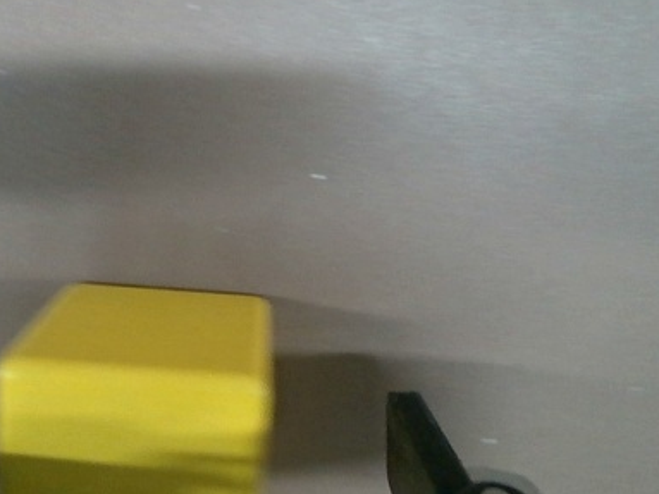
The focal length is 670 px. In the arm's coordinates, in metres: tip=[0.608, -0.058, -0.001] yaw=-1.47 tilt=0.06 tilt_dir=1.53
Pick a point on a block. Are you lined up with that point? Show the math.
Block: pixel (135, 393)
Spot straight below the gripper: (192, 415)
Error right in the picture: about -0.006 m
Error up in the picture: about 0.025 m
Picture right, in the arm's axes = (cos(yaw), sin(yaw)) = (cos(-1.47), sin(-1.47)) = (0.101, -0.995)
Picture up, in the arm's axes = (-sin(yaw), cos(yaw)) = (0.995, 0.101)
Move = error right * picture right + error up * picture up = -0.006 * (0.101, -0.995) + 0.025 * (0.995, 0.101) = (0.024, 0.008) m
New position = tip + move = (0.608, -0.058) + (0.024, 0.008) = (0.632, -0.050) m
Distance to move = sqrt(0.024^2 + 0.008^2) = 0.025 m
Lined up (within 0.02 m)? 0.025 >= 0.02, so no
